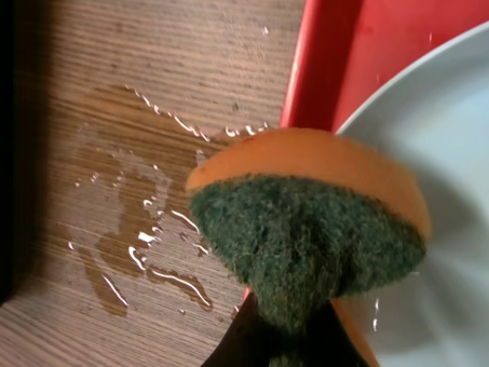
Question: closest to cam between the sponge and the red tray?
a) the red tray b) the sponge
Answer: b)

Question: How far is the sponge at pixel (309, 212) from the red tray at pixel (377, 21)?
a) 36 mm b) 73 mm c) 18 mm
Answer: b)

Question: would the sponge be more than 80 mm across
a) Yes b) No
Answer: b)

